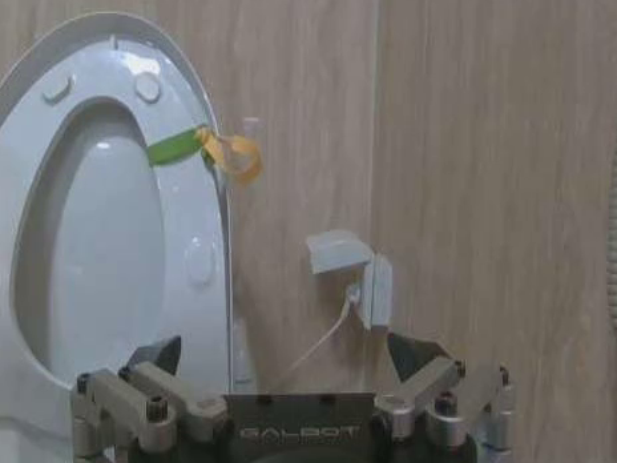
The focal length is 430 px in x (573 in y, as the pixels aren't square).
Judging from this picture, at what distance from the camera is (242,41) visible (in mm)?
931

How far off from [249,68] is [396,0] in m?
0.323

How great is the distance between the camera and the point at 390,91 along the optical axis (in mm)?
888

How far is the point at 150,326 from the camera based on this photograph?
638 mm

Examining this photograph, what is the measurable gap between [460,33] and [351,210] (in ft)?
1.473

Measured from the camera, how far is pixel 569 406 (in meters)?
0.417

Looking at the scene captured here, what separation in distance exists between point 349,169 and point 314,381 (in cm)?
37.7

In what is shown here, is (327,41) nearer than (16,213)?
No

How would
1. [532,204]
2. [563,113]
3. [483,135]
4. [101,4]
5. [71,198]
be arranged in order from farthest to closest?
[101,4] → [71,198] → [483,135] → [532,204] → [563,113]

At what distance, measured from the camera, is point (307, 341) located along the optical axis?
39.73 inches

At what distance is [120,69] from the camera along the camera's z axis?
0.620m

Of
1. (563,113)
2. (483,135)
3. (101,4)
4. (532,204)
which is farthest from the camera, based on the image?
(101,4)

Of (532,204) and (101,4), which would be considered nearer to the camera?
(532,204)

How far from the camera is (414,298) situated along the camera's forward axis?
2.536ft

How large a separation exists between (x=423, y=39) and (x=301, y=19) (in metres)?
0.319

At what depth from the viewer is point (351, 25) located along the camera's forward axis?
37.97 inches

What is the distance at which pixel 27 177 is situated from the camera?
1.867 feet

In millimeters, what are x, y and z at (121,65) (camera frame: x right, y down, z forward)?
(-282, -187, 622)

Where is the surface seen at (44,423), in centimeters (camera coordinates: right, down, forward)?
(-37.2, 20.4, 57.8)

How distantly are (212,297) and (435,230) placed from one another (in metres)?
0.353

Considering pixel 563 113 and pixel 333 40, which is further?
pixel 333 40

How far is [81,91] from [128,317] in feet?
0.859

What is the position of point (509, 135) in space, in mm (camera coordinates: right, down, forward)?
(227, -82, 507)
